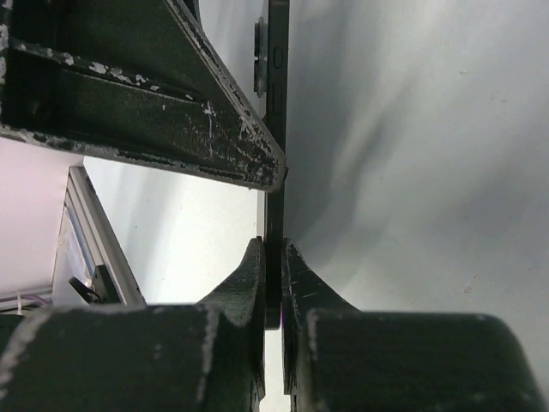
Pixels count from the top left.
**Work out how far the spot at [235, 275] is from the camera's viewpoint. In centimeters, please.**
9.9

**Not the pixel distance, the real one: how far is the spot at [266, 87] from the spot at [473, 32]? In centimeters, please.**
8.1

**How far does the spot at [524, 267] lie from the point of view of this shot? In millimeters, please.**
115

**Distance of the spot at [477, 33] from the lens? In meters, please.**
0.125

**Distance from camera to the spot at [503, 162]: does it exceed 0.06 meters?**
Yes.

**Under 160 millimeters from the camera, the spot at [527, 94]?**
Yes.

